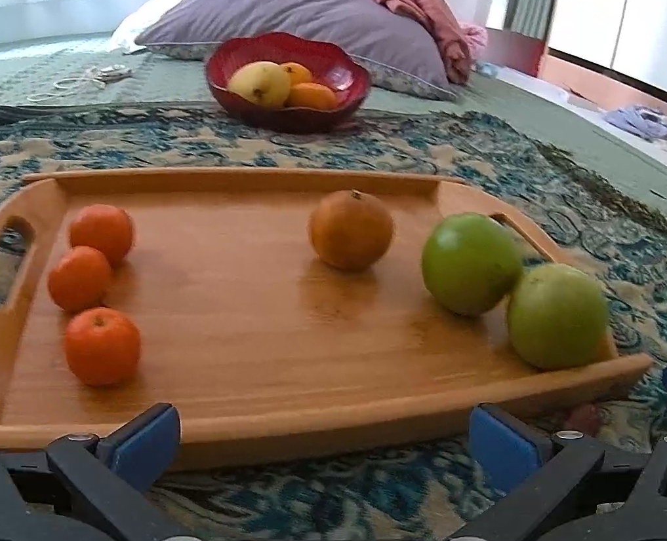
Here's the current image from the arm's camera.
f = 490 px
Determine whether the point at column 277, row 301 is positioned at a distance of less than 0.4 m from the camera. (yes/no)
yes
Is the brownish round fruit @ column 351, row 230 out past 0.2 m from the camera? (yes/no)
yes
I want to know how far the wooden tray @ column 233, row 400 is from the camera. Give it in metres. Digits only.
0.206
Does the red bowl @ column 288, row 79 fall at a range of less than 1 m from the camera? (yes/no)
yes
